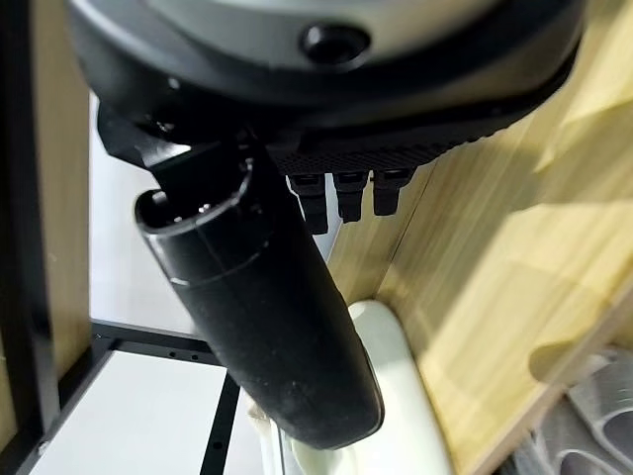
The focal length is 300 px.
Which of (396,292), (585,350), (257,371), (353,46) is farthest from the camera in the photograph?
(396,292)

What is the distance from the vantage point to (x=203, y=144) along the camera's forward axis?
0.054 meters

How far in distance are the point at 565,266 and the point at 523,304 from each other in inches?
1.11

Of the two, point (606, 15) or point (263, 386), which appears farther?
point (606, 15)

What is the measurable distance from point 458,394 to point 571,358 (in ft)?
0.280

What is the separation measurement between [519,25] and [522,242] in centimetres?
15.1

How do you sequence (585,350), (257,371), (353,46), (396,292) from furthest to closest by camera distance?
(396,292)
(585,350)
(257,371)
(353,46)

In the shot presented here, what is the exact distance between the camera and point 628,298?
0.367 feet

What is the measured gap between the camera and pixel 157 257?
59 mm

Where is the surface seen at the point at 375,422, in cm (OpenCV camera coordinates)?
(1.9, 5.5, 9.4)

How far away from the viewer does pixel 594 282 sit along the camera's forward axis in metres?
0.121

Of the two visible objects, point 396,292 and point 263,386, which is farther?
point 396,292

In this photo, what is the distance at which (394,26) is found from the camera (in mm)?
38

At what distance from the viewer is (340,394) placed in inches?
3.22

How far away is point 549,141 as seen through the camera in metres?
0.160

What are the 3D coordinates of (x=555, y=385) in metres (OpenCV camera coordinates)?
(0.109, 0.063, 0.135)

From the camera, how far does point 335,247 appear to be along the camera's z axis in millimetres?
293

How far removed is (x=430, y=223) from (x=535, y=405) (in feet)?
0.506

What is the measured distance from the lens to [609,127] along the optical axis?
129mm

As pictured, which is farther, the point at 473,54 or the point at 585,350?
the point at 585,350

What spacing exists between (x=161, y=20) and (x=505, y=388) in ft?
0.651

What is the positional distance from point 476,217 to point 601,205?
8.2cm

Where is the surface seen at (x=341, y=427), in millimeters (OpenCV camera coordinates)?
(8, 53, 88)
